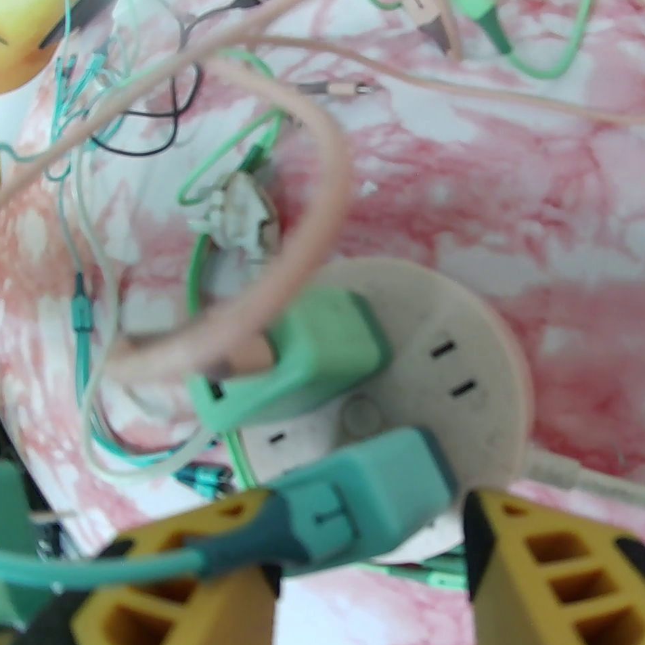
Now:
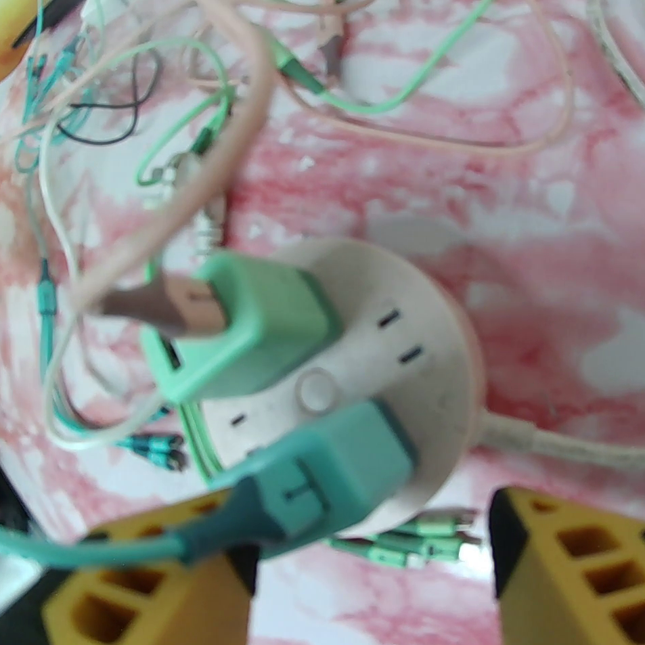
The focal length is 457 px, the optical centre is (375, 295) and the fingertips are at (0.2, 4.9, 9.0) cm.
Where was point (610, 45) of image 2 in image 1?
out of view
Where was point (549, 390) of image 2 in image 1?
[620, 438]
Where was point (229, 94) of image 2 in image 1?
[281, 113]
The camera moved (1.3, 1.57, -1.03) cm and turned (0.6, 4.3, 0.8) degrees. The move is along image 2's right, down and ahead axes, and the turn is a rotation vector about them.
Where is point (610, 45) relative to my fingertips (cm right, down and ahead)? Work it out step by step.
In image 1: out of view, so can't triangulate
Estimated depth ≈ 13.1 cm
Right of the camera ≈ 8.8 cm
Down from the camera ≈ -9.4 cm
Offset = (right, down, depth) − fingertips = (8.8, -9.4, 13.1) − (0.2, 4.9, 9.0) = (8.6, -14.3, 4.1) cm
Between the fingers? no
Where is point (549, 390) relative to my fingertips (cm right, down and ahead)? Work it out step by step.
In image 1: (620, 438)
Lens distortion: too large to triangulate
Estimated depth ≈ 14.3 cm
Right of the camera ≈ 5.9 cm
Down from the camera ≈ 3.2 cm
Offset = (right, down, depth) − fingertips = (5.9, 3.2, 14.3) − (0.2, 4.9, 9.0) = (5.7, -1.7, 5.3) cm
Between the fingers? no
